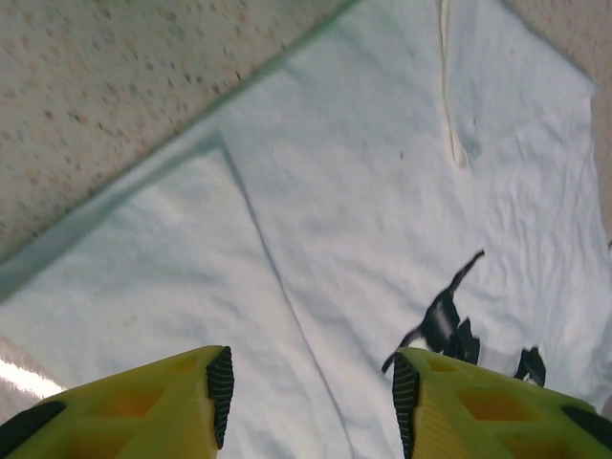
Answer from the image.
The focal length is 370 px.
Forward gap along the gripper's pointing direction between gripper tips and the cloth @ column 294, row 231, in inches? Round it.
4 inches

